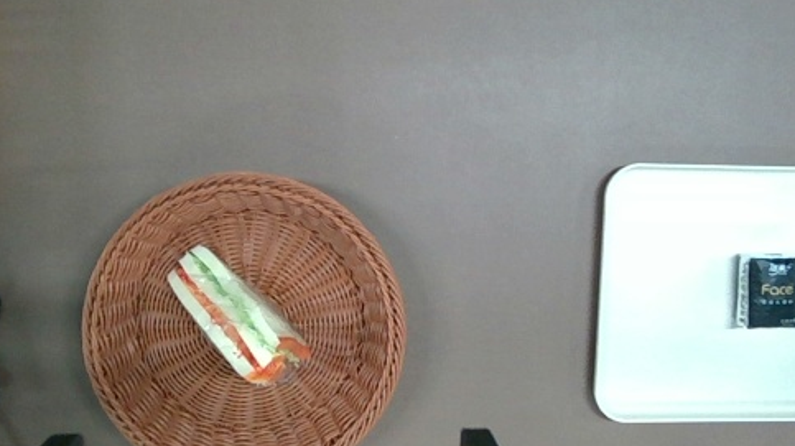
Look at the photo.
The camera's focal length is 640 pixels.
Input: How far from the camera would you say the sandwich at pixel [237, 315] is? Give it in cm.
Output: 54.5 cm
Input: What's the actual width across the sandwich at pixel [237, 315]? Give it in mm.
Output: 55 mm
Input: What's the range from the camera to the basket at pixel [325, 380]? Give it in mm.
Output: 637 mm
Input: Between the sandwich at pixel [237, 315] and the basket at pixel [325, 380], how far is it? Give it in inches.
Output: 5.5 in
